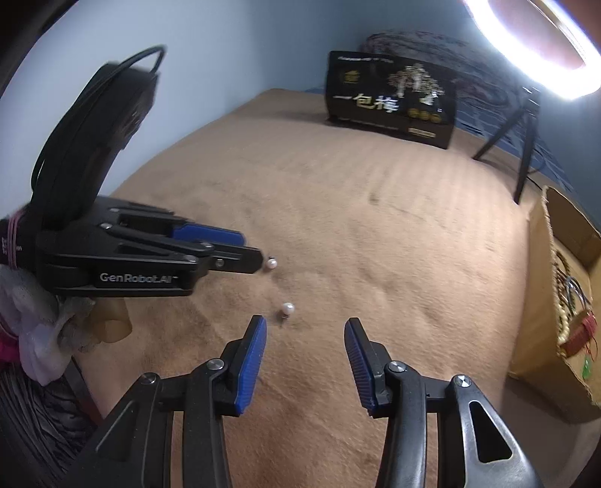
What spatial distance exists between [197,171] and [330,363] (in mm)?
335

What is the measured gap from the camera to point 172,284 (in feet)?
0.29

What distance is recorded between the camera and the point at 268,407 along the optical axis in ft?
0.44

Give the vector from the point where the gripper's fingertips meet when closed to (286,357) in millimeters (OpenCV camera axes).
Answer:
(-13, 33, 27)

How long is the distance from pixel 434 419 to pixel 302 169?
12.20 inches

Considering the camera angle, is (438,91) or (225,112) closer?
(438,91)

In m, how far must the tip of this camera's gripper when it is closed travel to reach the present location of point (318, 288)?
0.06

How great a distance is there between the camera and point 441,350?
0.472ft

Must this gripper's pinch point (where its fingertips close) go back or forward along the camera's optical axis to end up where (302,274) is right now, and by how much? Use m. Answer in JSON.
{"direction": "forward", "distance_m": 0.066}

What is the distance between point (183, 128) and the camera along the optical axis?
433mm

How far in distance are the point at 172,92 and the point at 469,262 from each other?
2.033 feet

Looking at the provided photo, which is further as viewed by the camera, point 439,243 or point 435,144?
point 435,144

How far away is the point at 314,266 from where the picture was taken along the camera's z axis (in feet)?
0.66

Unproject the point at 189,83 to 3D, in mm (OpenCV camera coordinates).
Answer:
(-265, -416, 370)

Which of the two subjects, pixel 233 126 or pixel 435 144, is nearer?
pixel 435 144

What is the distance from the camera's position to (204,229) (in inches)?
6.27

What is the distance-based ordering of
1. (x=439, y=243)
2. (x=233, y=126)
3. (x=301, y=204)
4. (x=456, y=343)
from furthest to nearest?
(x=233, y=126), (x=301, y=204), (x=439, y=243), (x=456, y=343)

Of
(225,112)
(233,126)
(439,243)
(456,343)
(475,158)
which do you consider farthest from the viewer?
(225,112)

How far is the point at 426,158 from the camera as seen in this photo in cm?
30.2

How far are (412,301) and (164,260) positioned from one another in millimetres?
174

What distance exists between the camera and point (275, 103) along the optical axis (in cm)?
49.1

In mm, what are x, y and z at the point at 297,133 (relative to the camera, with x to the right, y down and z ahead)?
(-10, -227, 367)

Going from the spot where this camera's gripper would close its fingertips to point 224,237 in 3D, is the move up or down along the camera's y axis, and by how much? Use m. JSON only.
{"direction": "up", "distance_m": 0.055}

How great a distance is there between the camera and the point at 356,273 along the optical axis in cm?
19.2

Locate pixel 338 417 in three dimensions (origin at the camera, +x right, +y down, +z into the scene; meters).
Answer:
(0.024, 0.105, 0.127)

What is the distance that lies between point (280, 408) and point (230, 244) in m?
0.12

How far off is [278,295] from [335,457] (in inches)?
5.26
